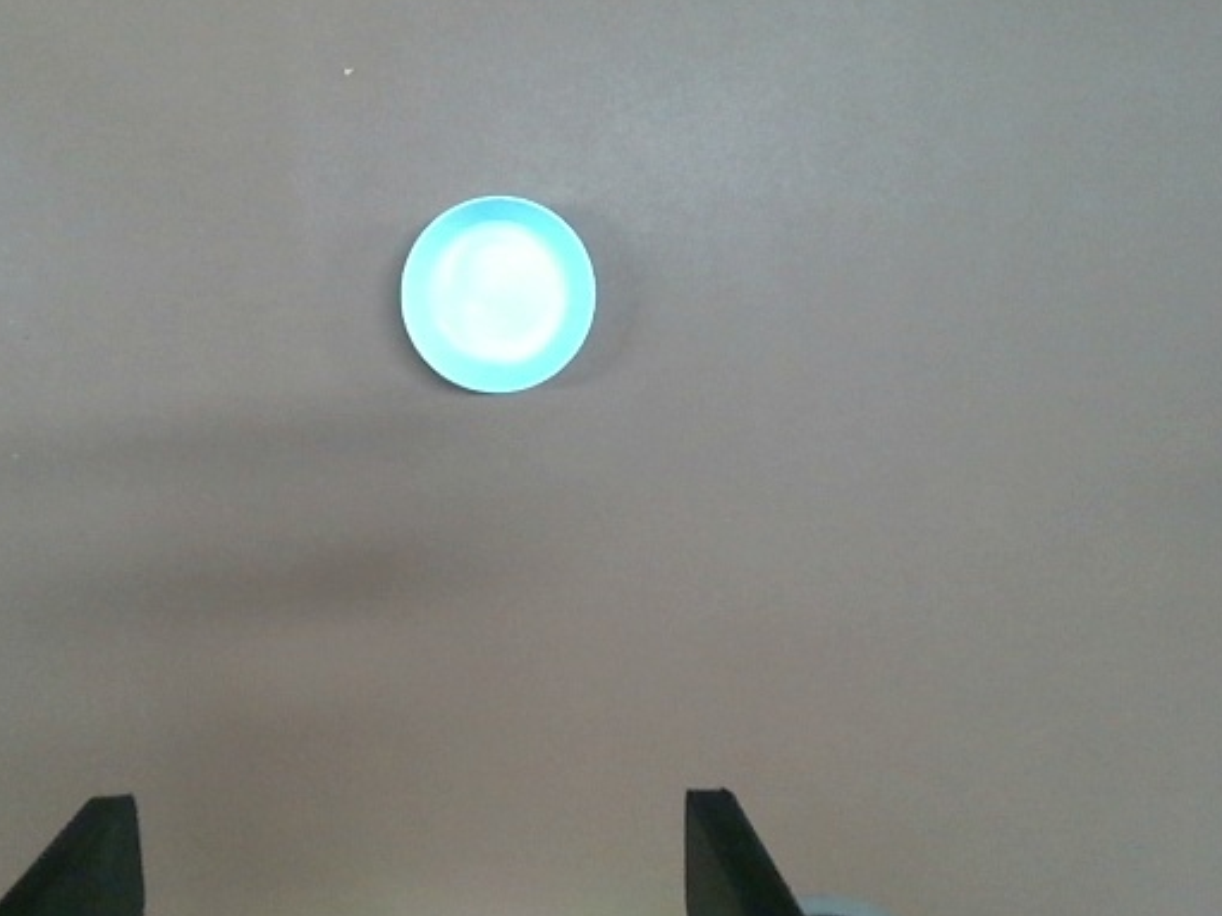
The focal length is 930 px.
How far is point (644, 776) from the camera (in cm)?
68.5
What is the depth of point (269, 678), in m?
0.679
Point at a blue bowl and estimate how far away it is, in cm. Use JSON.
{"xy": [498, 295], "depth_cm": 60.6}
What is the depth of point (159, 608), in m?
0.670
